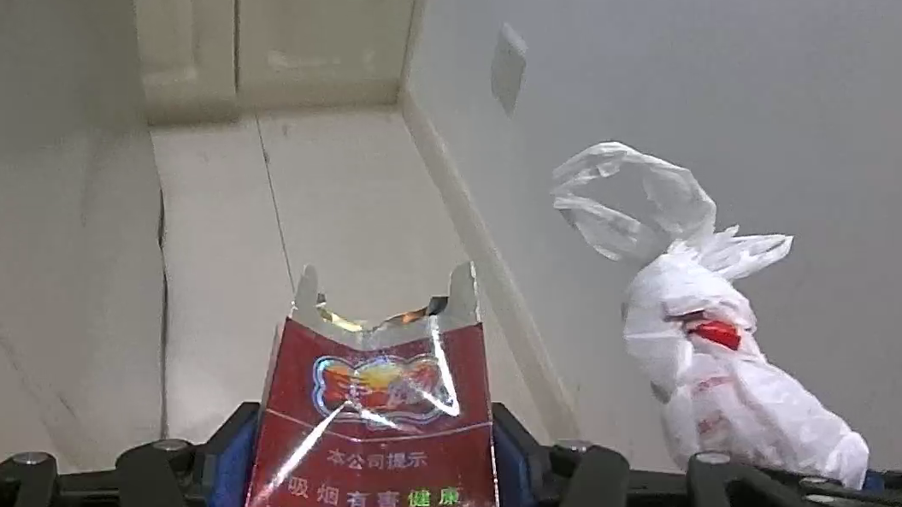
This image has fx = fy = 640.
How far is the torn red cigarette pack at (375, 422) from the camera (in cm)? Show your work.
Physical span ≈ 4.8 cm
Opposite edges: (259, 428), (491, 417)
Span in pixels = √((491 - 259)² + (428 - 417)²) = 232 px
Distance from the camera = focal length × physical span / span in pixels = 640 × 4.8 / 232 = 13.2 cm
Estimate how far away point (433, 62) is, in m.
1.17
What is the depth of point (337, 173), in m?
1.20
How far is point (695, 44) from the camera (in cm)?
53.6
